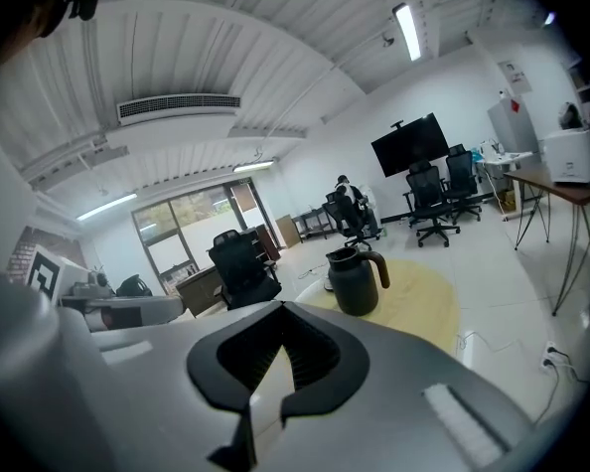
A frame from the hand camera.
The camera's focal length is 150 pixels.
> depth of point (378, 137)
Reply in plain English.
Maybe 2.54 meters.
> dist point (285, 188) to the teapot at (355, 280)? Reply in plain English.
They're about 4.76 meters apart.
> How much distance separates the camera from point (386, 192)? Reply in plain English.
Its depth is about 2.90 meters.
